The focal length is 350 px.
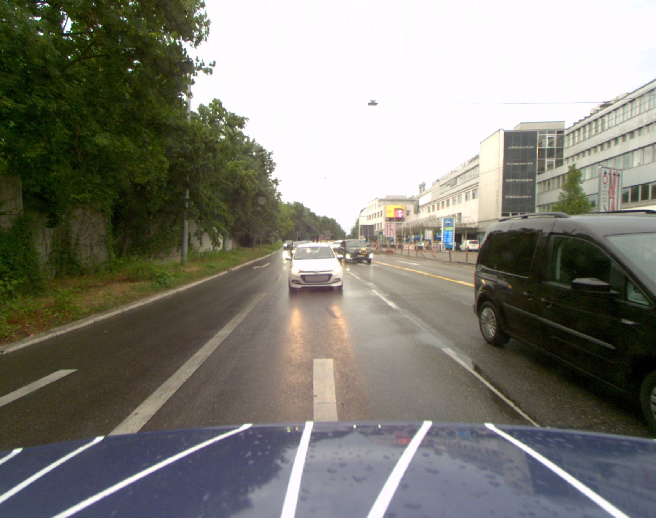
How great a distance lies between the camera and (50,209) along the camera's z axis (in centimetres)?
1005

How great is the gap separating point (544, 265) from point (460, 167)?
255 feet

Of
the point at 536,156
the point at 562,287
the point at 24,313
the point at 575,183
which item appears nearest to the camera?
the point at 562,287

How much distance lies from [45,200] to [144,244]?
8052mm

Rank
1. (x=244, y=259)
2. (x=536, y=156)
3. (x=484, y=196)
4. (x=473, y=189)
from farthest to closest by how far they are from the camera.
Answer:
(x=473, y=189) → (x=484, y=196) → (x=536, y=156) → (x=244, y=259)

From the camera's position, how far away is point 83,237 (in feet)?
41.3

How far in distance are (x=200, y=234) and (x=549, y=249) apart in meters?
22.8

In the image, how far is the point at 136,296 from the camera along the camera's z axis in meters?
10.1

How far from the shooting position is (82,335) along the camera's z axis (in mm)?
6786

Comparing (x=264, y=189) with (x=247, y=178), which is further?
(x=264, y=189)

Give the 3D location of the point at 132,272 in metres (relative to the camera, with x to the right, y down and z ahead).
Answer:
(-7.98, 0.54, 13.83)

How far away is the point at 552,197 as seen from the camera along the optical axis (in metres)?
50.5

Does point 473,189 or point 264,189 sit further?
point 473,189

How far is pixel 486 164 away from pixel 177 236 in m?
55.9

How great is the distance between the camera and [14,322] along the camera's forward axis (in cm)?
697

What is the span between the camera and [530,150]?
54346 millimetres

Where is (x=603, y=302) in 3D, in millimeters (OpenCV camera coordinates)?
(2293, 360, 3064)

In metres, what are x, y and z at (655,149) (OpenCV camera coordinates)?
(29.90, -10.05, 33.33)

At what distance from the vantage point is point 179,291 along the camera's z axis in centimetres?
1175

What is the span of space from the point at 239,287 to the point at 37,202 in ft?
24.1

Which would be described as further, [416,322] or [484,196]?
[484,196]

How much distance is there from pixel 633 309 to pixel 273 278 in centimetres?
1354

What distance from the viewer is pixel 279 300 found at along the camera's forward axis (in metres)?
10.0
